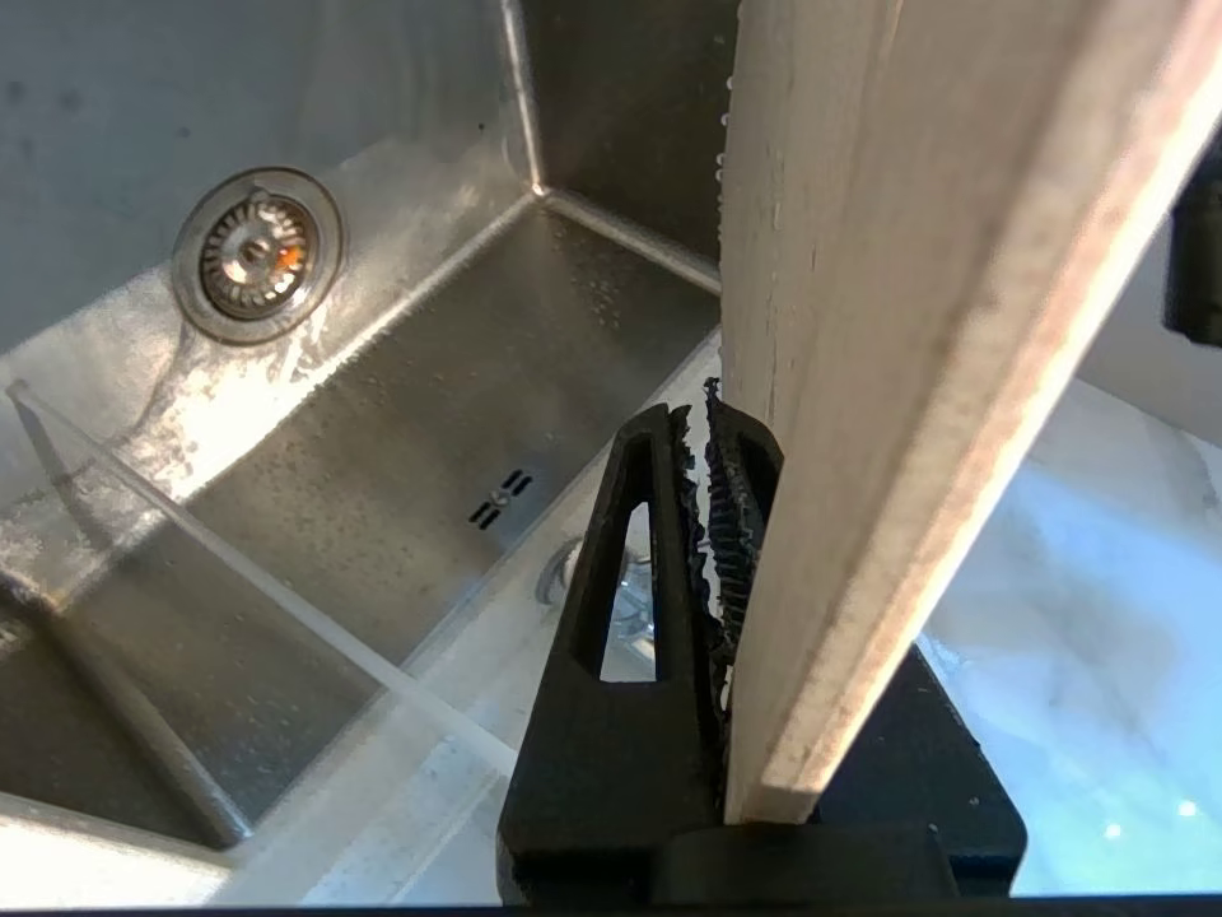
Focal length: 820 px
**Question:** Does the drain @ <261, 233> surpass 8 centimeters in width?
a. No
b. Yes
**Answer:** b

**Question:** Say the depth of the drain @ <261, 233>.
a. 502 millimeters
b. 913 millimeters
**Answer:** a

